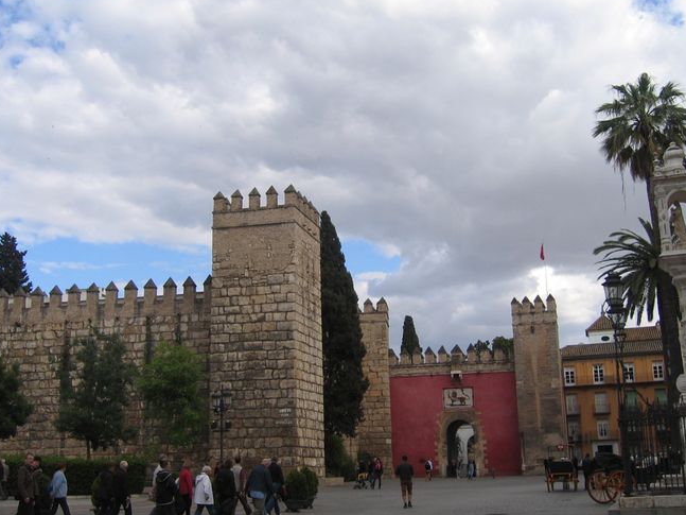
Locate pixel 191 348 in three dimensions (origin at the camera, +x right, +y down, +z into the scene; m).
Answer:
(-5.56, 3.34, 31.13)

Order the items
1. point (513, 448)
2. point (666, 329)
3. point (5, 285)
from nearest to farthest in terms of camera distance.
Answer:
point (666, 329)
point (513, 448)
point (5, 285)

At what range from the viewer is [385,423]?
1595 inches

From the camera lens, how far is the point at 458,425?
4298 centimetres

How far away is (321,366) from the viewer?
32.1 metres

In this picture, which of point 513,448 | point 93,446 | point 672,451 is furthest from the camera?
point 513,448

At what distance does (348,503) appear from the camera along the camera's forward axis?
21.3 m

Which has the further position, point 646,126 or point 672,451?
point 646,126

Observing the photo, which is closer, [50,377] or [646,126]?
[646,126]

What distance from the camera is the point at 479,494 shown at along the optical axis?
23676mm

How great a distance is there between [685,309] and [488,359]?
24.7 metres

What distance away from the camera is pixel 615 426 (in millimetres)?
50526

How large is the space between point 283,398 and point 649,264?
40.8ft

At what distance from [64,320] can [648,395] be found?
35.4m

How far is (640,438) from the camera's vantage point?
1283cm

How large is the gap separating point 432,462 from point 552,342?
8010 millimetres

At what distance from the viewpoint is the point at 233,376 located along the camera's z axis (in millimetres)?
29309

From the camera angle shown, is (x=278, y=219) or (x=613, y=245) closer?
(x=613, y=245)

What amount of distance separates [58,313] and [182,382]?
842 centimetres

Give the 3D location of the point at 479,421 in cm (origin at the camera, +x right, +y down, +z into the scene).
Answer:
(638, 762, 3991)

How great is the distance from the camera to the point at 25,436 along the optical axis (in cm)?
3224

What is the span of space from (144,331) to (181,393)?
527cm

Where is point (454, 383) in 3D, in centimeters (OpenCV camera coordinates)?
(528, 598, 4049)
